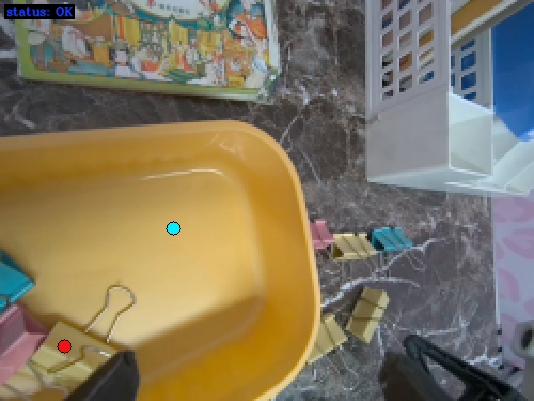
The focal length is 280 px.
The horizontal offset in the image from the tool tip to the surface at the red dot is 4 in left.
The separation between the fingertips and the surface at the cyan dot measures 5 in.
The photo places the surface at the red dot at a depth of 6 in.
